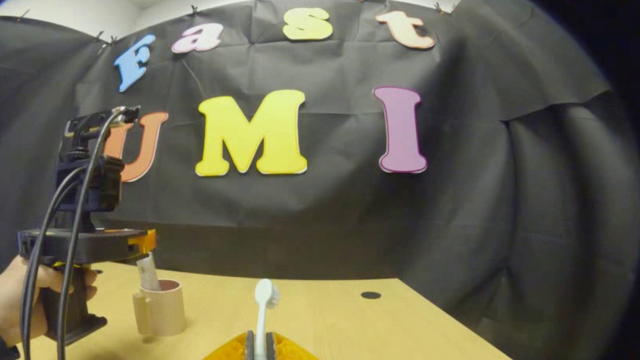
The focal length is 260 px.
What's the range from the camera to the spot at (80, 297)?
about 135 mm
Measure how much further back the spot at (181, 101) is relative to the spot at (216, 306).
about 369 mm
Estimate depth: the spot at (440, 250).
about 709 mm
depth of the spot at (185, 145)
about 781 mm
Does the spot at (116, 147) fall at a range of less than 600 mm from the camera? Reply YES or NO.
NO
